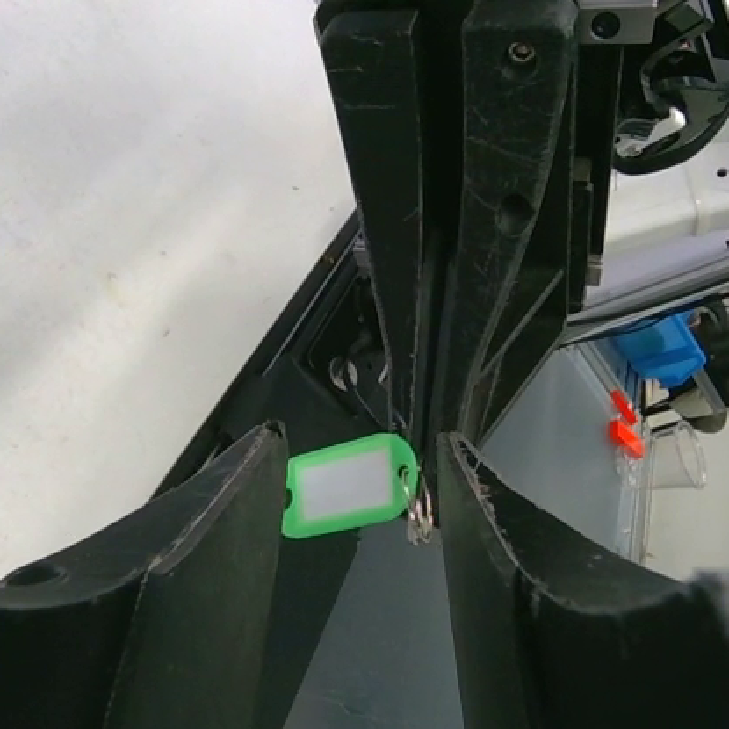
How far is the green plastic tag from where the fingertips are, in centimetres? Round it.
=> ~3 cm.
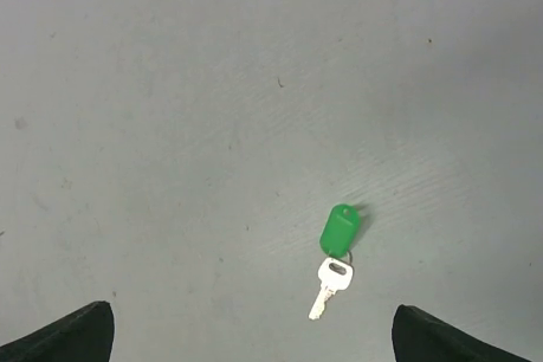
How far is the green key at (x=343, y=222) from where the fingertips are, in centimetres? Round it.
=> ~19 cm.
